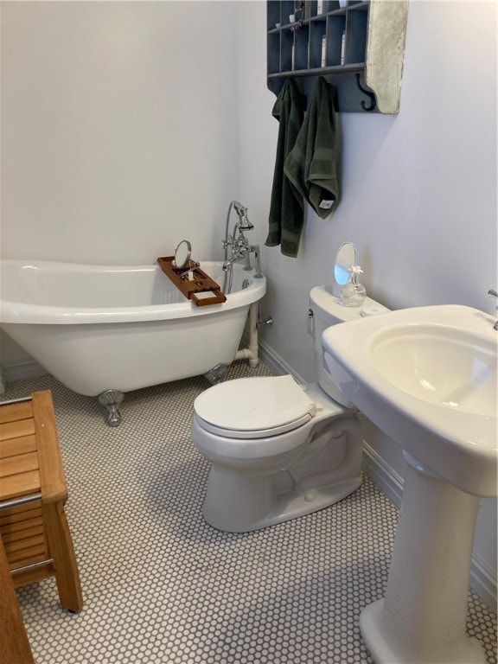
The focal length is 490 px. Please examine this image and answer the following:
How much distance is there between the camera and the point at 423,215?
4.78 feet

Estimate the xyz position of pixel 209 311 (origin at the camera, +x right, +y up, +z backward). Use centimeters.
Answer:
(-17, 9, -216)

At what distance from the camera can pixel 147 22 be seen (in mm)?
2314

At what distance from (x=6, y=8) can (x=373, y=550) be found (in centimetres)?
262

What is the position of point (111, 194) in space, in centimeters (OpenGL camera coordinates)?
(-70, 71, -252)

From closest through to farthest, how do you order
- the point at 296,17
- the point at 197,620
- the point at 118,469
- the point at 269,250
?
the point at 197,620
the point at 296,17
the point at 118,469
the point at 269,250

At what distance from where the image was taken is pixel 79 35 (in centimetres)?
223

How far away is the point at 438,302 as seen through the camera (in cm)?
145

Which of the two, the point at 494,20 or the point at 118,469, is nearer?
the point at 494,20

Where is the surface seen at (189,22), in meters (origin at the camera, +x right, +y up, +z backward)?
(-0.29, 1.50, -2.38)

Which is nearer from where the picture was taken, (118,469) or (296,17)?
(296,17)

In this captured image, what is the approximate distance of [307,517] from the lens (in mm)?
1779

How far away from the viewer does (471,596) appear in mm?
1476

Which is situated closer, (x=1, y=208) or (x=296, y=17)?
(x=296, y=17)

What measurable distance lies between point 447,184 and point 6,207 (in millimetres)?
2002

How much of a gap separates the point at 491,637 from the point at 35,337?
1.86 meters

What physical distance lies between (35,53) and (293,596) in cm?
243

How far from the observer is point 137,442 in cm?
218

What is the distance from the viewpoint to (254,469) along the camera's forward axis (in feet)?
5.21

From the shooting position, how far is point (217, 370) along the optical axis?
245cm

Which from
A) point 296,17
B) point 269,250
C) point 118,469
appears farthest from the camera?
point 269,250

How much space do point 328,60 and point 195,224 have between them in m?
1.32

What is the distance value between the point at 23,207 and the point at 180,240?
31.3 inches
